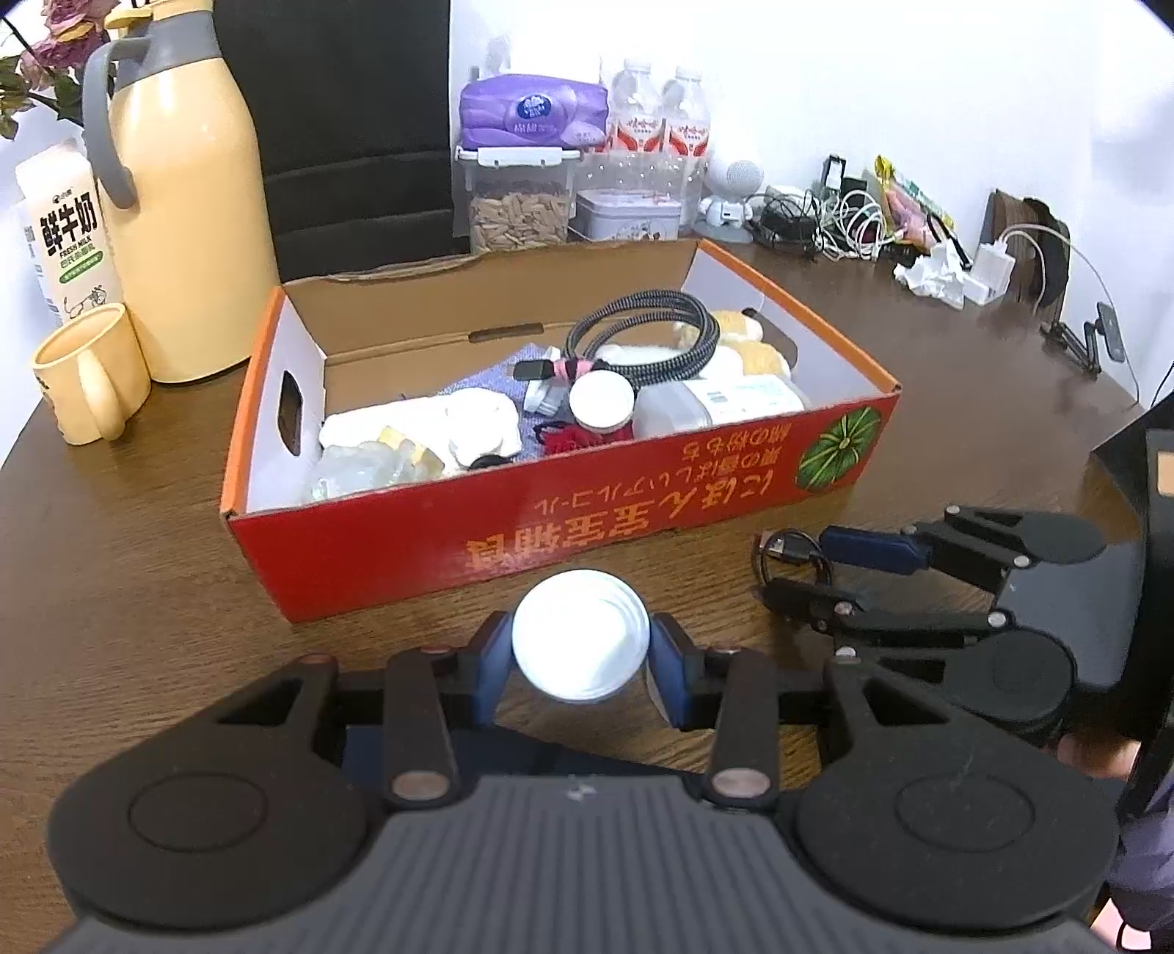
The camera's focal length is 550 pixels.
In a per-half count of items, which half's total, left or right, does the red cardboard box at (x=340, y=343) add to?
left
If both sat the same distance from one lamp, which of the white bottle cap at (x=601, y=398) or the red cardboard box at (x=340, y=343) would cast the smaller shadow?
the white bottle cap
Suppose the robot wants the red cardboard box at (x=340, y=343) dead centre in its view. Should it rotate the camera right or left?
left
